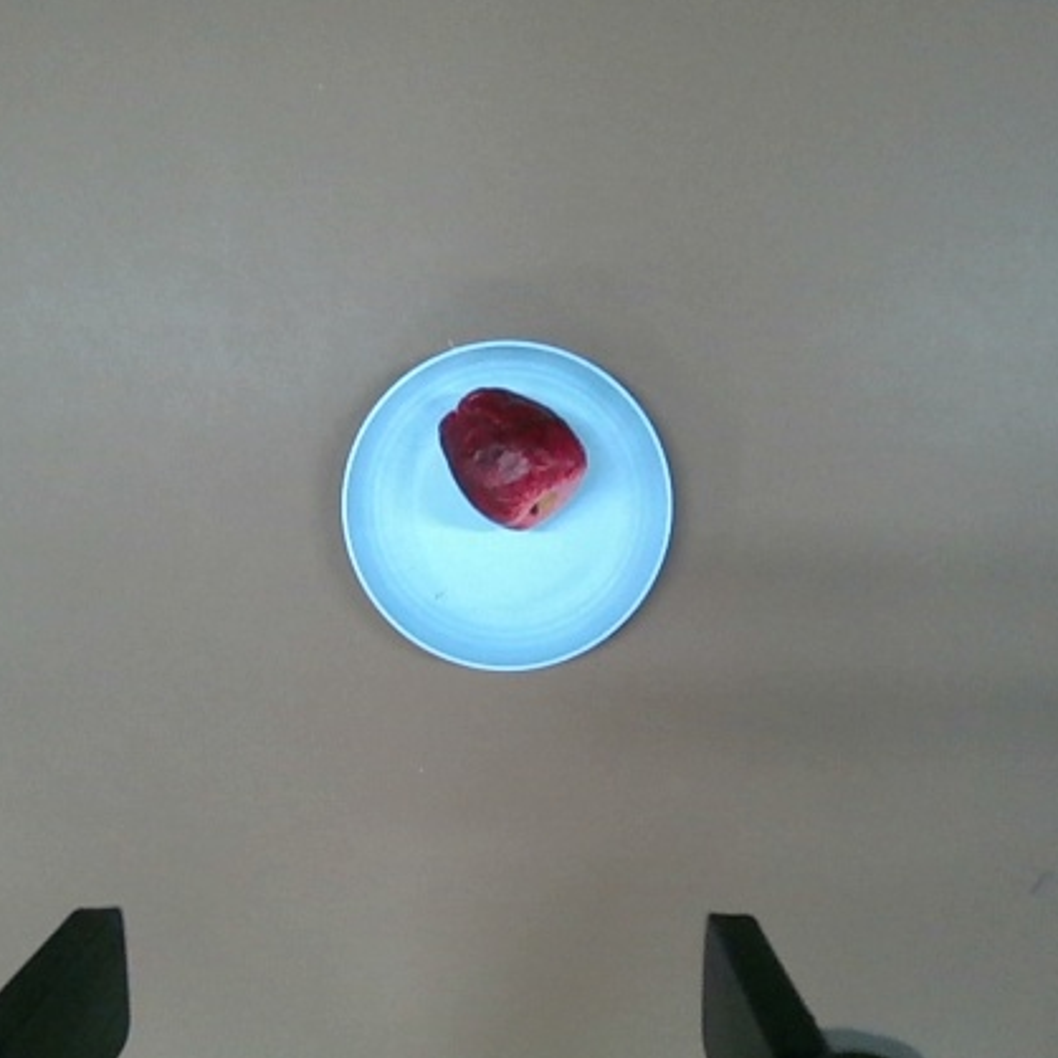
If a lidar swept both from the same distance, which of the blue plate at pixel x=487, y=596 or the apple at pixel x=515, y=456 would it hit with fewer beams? the apple
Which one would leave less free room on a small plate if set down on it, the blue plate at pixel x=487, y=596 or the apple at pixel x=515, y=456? the blue plate
